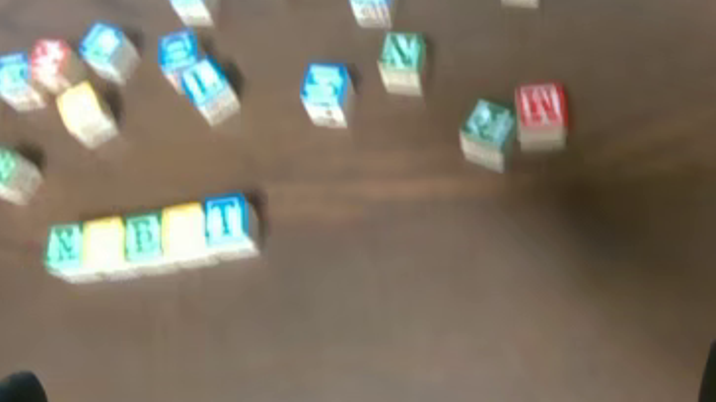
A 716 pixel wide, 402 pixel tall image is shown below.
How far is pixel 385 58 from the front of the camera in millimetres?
469

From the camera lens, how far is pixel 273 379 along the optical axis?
425 millimetres

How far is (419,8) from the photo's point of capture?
0.515 meters

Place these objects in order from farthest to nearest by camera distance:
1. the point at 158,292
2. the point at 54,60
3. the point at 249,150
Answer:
1. the point at 54,60
2. the point at 249,150
3. the point at 158,292

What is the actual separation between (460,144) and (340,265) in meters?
0.122

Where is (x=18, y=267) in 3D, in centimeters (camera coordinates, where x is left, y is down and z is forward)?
(26.3, 5.1, 49.6)

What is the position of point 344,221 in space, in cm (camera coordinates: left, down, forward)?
(1.0, 1.5, 45.8)

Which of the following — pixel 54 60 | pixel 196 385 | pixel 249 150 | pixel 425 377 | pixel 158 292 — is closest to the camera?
pixel 425 377

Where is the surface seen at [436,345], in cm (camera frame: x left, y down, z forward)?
(-5.0, 9.2, 41.3)

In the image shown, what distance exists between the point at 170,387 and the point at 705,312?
1.135 feet

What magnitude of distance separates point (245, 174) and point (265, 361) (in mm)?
142

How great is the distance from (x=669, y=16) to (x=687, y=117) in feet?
0.281

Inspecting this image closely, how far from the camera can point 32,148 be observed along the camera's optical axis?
538 millimetres

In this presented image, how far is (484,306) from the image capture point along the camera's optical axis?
1.366ft

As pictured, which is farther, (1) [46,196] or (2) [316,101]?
(1) [46,196]

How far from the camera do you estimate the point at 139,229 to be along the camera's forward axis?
0.453m

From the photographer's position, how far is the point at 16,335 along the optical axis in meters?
0.475

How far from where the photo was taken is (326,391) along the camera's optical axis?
1.365 feet

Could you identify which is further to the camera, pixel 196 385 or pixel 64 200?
pixel 64 200

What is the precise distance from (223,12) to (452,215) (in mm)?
276

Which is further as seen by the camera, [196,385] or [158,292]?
[158,292]

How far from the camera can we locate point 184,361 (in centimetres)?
44.2

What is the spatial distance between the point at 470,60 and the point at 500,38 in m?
0.029
